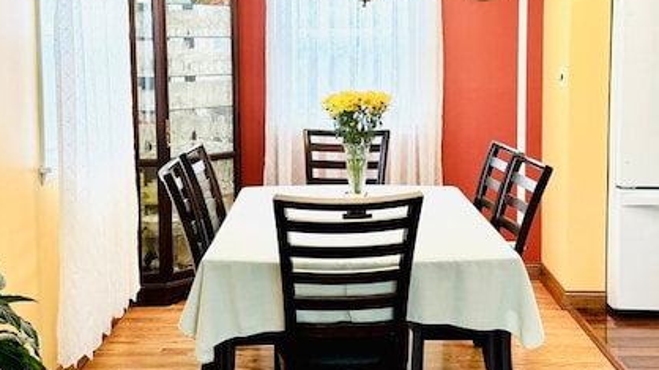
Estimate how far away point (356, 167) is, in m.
3.639
